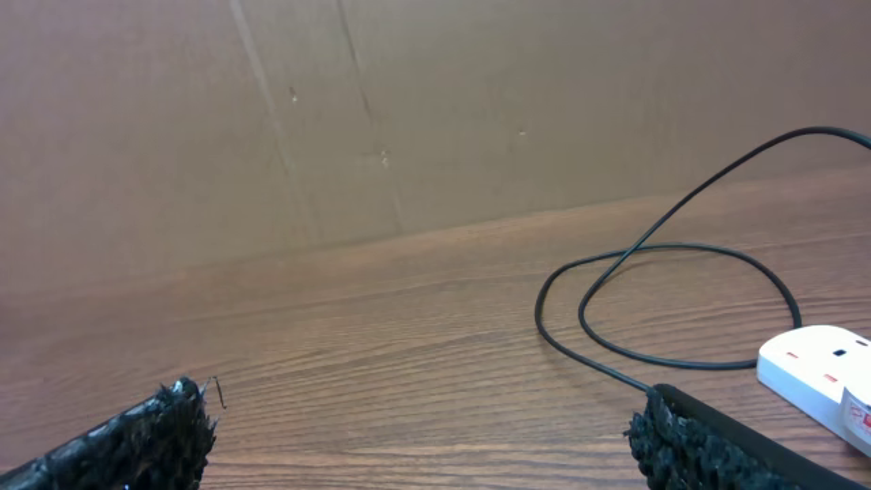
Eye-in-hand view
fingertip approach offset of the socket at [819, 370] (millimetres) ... 136
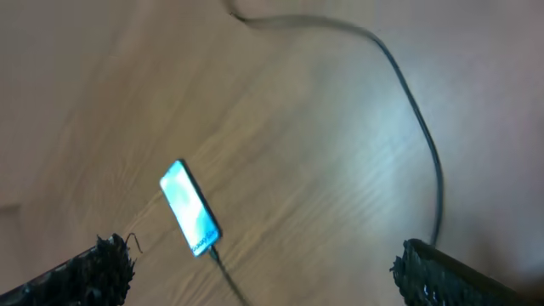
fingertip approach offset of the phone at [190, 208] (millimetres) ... 316
